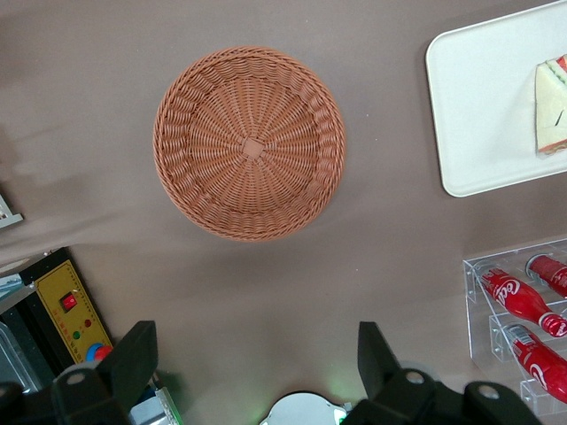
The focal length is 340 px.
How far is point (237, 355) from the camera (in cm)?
68.8
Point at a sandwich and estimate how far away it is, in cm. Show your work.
Position in the image: (551, 106)
Opposite edges: (550, 60), (550, 153)
Span in pixels = 153 - 60 = 93 px
Actual span ≈ 14.5 cm
Depth = focal length * actual span / span in pixels = 340 * 14.5 / 93 = 53.0 cm
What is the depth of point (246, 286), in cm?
64.6
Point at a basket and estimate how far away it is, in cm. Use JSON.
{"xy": [250, 143], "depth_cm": 55.8}
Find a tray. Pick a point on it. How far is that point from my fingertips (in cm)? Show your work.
Where the fingertips would meet: at (260, 327), depth ≈ 16.3 cm
Tray: at (478, 116), depth ≈ 56.3 cm
Ahead = object depth - fingertip depth = 56.3 - 16.3 = 40.0 cm
Right of the fingertips ≈ 33.0 cm
Down from the fingertips ≈ -21.8 cm
Straight-line distance = sqrt(ahead^2 + right^2 + down^2) = sqrt(40.0^2 + 33.0^2 + (-21.8)^2) = 56.3 cm
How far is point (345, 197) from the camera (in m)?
0.601
